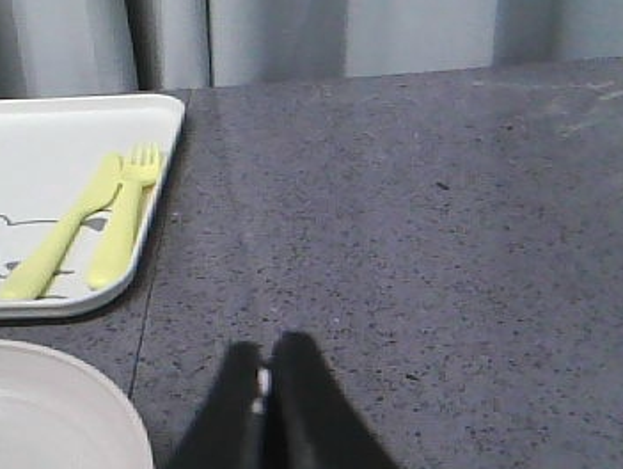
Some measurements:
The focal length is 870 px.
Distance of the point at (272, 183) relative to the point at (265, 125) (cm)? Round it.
9 cm

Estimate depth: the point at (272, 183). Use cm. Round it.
55 cm

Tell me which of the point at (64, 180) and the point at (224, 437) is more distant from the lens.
the point at (64, 180)

